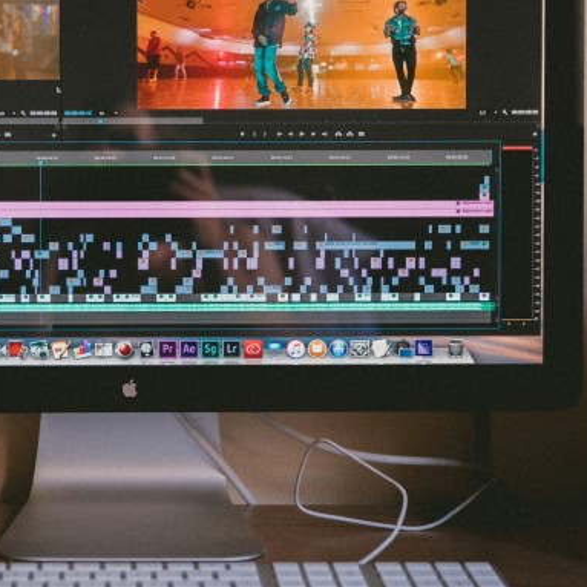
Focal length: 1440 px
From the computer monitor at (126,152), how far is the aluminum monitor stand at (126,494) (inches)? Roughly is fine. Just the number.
10
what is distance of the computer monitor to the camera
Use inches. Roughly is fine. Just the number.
39
